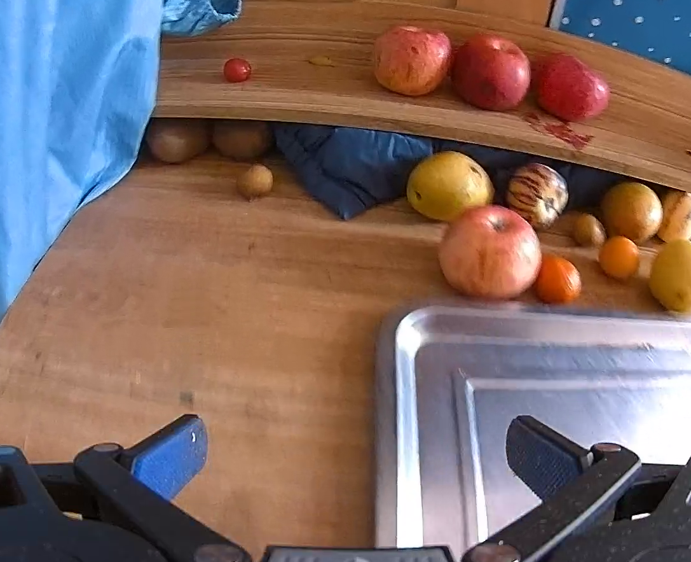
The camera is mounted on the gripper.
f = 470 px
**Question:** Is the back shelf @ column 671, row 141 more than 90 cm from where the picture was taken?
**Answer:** No

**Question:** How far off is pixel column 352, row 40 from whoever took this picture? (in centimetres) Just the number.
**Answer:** 40.2

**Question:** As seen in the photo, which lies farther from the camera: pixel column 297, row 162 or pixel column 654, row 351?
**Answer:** pixel column 297, row 162

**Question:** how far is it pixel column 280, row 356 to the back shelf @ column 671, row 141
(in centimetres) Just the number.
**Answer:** 43.3

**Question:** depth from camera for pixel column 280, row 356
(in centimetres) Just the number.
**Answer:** 27.3

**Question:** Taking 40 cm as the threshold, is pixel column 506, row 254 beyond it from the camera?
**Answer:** No

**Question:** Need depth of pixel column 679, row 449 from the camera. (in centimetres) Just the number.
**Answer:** 23.1

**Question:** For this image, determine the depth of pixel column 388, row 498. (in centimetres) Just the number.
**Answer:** 20.2

